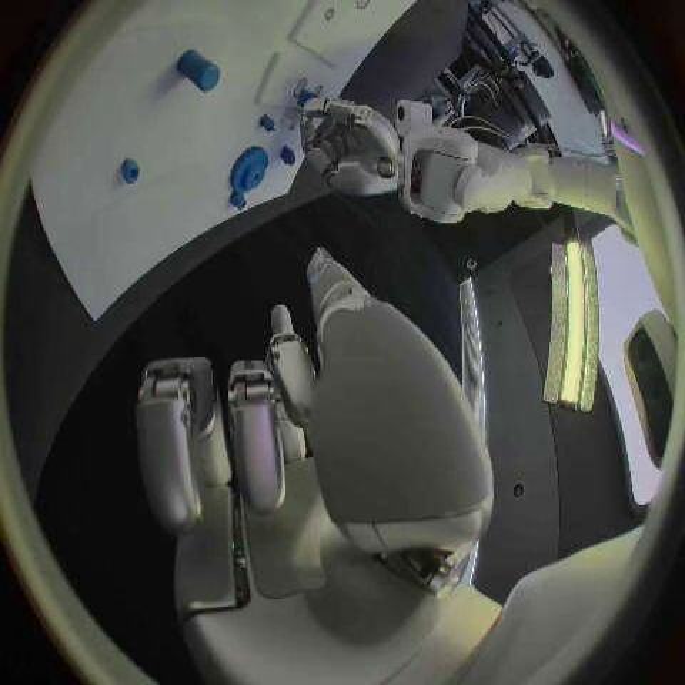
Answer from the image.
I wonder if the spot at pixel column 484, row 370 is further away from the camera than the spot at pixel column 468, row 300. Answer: no
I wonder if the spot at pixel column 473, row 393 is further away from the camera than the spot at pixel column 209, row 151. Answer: yes
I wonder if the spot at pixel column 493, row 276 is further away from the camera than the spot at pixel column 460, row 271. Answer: no
